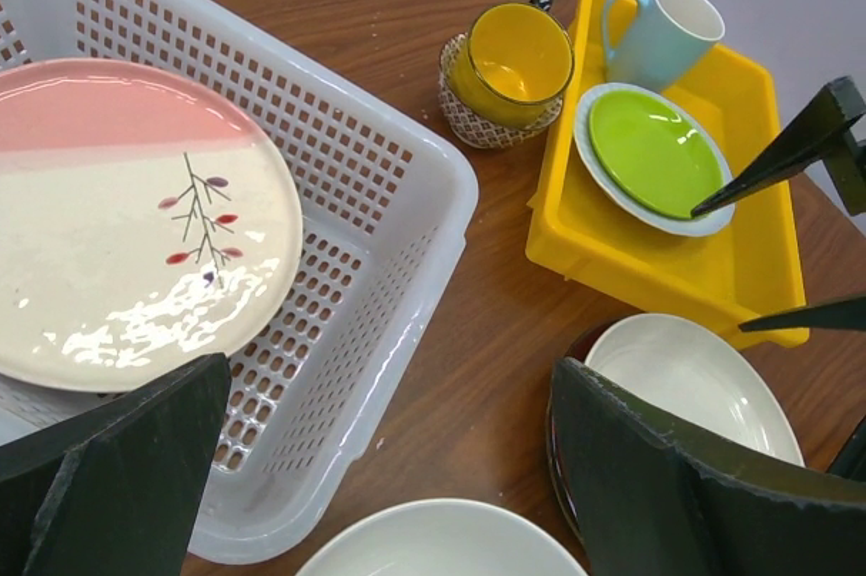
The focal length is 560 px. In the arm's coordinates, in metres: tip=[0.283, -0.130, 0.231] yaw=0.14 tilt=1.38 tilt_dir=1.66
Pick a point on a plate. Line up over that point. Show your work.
Plate: at (129, 237)
Where the gripper would land: (324, 462)
Gap right in the picture ≈ -0.115 m
Gap up in the picture ≈ 0.126 m
Picture right, in the arm's axes = (cos(yaw), sin(yaw)) = (cos(0.14), sin(0.14)) = (0.990, 0.140)
Picture up, in the arm's axes = (-sin(yaw), cos(yaw)) = (-0.140, 0.990)
Move = gap right × picture right + gap up × picture up = -0.115 × (0.990, 0.140) + 0.126 × (-0.140, 0.990) = (-0.131, 0.109) m
Goal = tip + move = (0.283, -0.130) + (-0.131, 0.109) = (0.152, -0.021) m
Length of the move = √((-0.131)² + 0.109²) = 0.170 m
Lined up to begin with (within 0.02 m)? 0.170 ≥ 0.02, so no
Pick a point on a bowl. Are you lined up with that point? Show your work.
Bowl: at (445, 558)
Where the gripper would land: (324, 462)
Gap right in the picture ≈ 0.073 m
Gap up in the picture ≈ -0.034 m
Picture right, in the arm's axes = (cos(yaw), sin(yaw)) = (cos(0.14), sin(0.14)) = (0.990, 0.140)
Picture up, in the arm's axes = (-sin(yaw), cos(yaw)) = (-0.140, 0.990)
Move = gap right × picture right + gap up × picture up = 0.073 × (0.990, 0.140) + (-0.034) × (-0.140, 0.990) = (0.077, -0.023) m
Goal = tip + move = (0.283, -0.130) + (0.077, -0.023) = (0.360, -0.153) m
Length of the move = √(0.077² + (-0.023)²) = 0.080 m
Lined up (within 0.02 m)? 0.080 ≥ 0.02, so no
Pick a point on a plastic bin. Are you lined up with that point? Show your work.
Plastic bin: at (385, 188)
Where the gripper would land: (324, 462)
Gap right in the picture ≈ 0.032 m
Gap up in the picture ≈ 0.192 m
Picture right, in the arm's axes = (cos(yaw), sin(yaw)) = (cos(0.14), sin(0.14)) = (0.990, 0.140)
Picture up, in the arm's axes = (-sin(yaw), cos(yaw)) = (-0.140, 0.990)
Move = gap right × picture right + gap up × picture up = 0.032 × (0.990, 0.140) + 0.192 × (-0.140, 0.990) = (0.005, 0.195) m
Goal = tip + move = (0.283, -0.130) + (0.005, 0.195) = (0.288, 0.065) m
Length of the move = √(0.005² + 0.195²) = 0.195 m
Lined up (within 0.02 m)? 0.195 ≥ 0.02, so no
